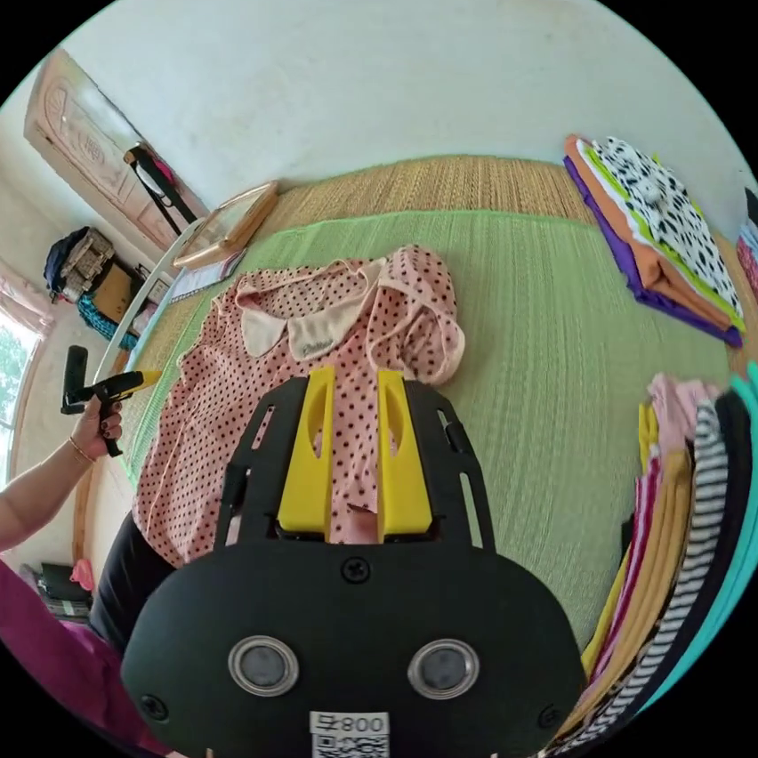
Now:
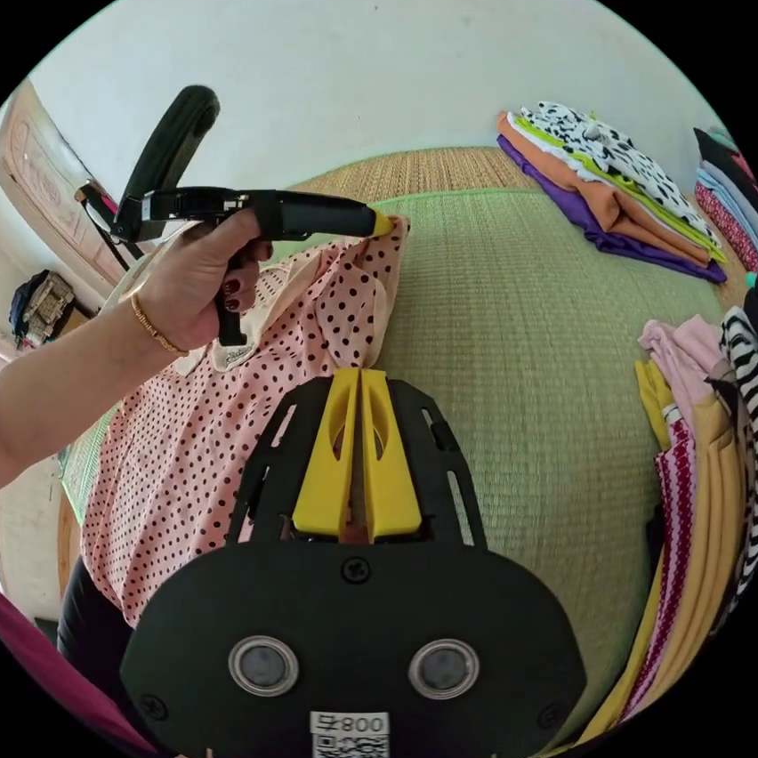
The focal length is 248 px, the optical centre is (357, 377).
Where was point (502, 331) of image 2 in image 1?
[547, 360]
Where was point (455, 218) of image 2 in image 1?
[521, 244]
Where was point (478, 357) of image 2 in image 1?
[526, 378]
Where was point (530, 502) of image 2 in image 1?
[546, 490]
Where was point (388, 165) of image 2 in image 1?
[460, 168]
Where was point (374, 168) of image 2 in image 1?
[447, 169]
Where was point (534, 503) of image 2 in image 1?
[548, 491]
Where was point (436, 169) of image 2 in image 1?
[506, 183]
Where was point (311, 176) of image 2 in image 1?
[381, 164]
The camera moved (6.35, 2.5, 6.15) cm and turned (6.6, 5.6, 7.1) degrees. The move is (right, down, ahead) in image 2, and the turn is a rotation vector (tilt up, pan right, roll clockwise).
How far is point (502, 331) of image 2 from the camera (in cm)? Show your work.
In image 1: (547, 360)
Lens distortion: too large to triangulate
Depth by eye: about 20.4 cm
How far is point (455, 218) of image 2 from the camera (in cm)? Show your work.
In image 1: (521, 244)
Lens distortion: too large to triangulate
Depth by eye: about 29.6 cm
